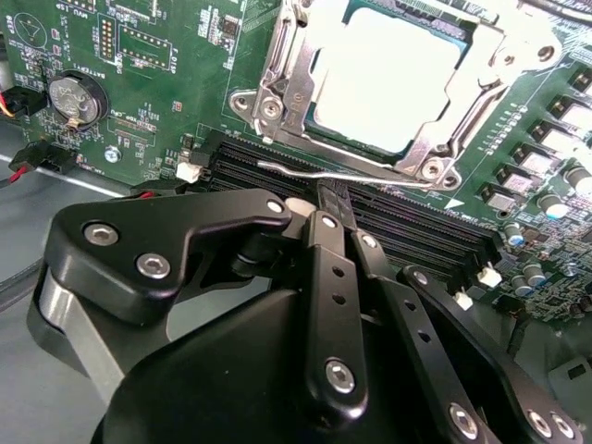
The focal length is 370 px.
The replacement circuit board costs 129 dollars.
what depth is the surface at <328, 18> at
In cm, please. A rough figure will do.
About 12 cm.
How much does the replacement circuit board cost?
The replacement circuit board costs 129 dollars.
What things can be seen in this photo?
Circuit board, processor in a metal socket frame, coin battery, black slots, wires, black gripper
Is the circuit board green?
Yes, the circuit board is green.
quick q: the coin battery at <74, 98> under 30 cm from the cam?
Yes.
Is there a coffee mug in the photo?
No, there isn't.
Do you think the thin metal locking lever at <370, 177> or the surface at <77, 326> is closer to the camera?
The surface at <77, 326>.
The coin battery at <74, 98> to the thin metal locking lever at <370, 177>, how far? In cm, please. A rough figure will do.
About 13 cm.
